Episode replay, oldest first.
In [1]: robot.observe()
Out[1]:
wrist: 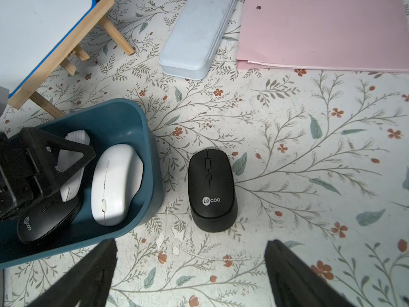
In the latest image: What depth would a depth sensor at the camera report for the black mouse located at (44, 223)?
8.7 inches
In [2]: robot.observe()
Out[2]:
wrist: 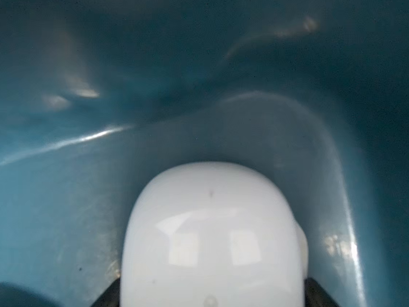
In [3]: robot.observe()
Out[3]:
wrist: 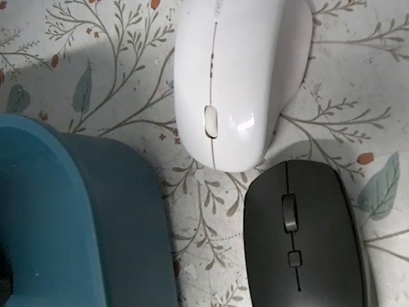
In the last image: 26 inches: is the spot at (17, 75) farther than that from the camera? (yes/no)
no
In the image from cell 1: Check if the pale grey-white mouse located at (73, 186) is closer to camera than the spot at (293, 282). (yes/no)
no
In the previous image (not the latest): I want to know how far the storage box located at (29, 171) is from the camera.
3.8 inches
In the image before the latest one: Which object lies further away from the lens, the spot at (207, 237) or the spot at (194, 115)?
the spot at (194, 115)
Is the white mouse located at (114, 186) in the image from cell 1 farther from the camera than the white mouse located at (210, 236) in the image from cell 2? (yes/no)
yes
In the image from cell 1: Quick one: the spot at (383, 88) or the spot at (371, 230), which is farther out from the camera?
the spot at (383, 88)
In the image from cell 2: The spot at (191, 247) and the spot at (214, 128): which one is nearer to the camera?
the spot at (191, 247)
